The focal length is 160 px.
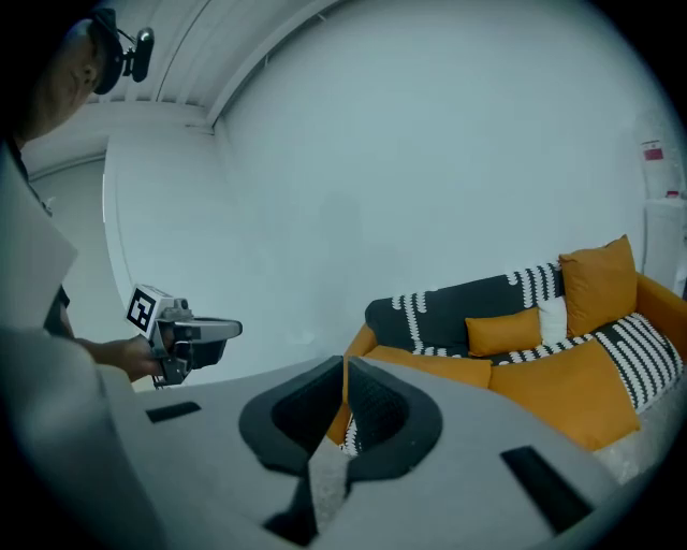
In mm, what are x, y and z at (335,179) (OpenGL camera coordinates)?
(-55, 540, -833)

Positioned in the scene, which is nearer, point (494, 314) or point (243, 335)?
point (494, 314)

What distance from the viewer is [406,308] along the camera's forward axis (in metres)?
0.832

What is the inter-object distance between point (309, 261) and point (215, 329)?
91.1 cm

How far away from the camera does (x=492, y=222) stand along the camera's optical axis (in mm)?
569

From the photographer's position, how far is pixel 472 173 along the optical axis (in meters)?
0.540

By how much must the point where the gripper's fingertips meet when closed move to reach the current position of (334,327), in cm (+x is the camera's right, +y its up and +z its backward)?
(-7.6, -34.1, -109.4)

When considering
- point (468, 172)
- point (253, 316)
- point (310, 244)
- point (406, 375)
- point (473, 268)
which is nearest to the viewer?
point (406, 375)

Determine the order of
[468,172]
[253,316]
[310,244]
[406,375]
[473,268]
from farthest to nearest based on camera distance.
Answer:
[253,316] → [310,244] → [473,268] → [468,172] → [406,375]

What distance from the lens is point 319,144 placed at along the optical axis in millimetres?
795

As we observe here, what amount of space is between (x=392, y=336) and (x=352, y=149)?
1059 mm

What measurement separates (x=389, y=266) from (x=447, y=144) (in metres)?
0.677

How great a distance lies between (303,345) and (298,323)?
0.714 ft

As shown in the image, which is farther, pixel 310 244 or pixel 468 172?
pixel 310 244

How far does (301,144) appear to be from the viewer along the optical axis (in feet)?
2.738

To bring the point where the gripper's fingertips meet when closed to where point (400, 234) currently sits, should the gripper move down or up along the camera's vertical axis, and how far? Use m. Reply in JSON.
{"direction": "up", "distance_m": 0.262}

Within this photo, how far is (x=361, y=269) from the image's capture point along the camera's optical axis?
94.7cm

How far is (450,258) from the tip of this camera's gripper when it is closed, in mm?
811

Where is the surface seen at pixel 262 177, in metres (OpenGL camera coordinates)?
(-0.622, 0.737, -1.032)

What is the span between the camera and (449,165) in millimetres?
577

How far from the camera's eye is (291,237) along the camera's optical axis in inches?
42.82

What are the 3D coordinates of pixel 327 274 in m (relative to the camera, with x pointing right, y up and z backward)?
(-0.114, 0.007, -1.062)

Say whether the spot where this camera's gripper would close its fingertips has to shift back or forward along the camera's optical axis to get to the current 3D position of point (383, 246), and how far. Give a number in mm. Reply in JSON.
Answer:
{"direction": "forward", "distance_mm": 739}

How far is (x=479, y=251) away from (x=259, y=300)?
1.515m

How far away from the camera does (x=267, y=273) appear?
131.1cm

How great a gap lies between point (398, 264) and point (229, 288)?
118.4 centimetres

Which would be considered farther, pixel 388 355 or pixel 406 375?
pixel 388 355
